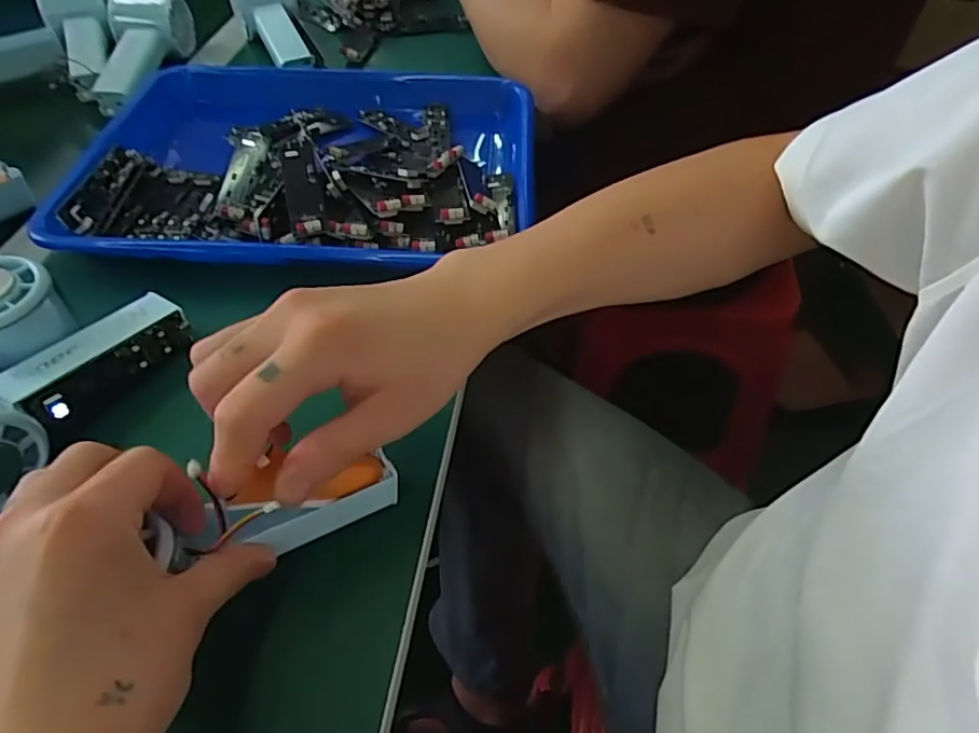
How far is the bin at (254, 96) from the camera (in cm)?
49.8
